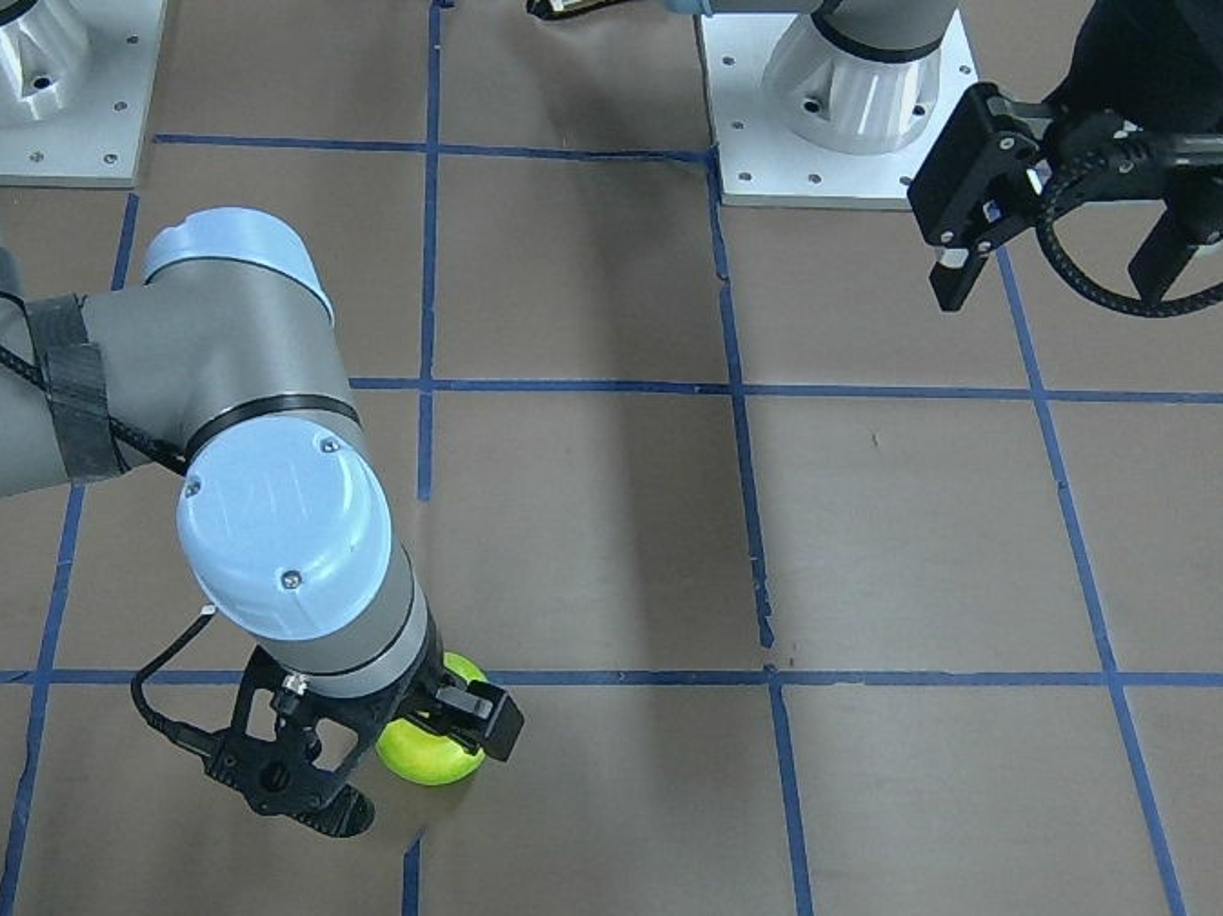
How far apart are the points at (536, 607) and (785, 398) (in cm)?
26.8
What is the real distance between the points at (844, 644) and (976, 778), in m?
0.12
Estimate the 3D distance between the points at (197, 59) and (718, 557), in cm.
65.7
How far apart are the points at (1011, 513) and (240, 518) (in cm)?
66.6
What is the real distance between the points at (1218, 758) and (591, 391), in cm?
50.6
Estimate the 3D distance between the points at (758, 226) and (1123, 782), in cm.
51.5
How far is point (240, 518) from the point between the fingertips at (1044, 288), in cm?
35.4
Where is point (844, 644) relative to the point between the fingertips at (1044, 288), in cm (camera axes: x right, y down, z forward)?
-0.3, 19.5, 32.9
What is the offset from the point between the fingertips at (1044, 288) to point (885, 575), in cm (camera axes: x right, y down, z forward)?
3.4, 14.9, 35.7
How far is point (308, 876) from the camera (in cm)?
78.5
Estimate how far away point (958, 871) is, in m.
0.81
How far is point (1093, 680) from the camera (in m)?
0.87
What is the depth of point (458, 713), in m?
0.67
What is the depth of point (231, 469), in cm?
47.6
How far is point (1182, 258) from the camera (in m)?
0.53
